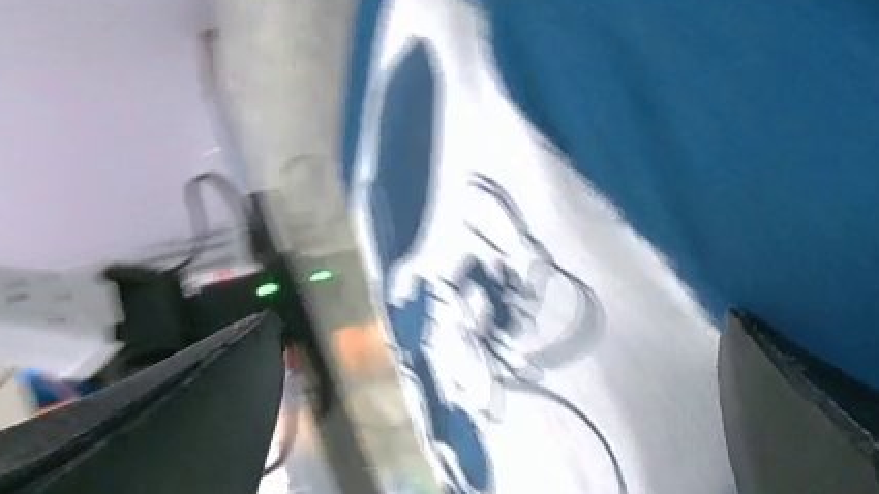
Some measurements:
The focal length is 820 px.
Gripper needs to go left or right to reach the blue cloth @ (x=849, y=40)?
Right, no doubt.
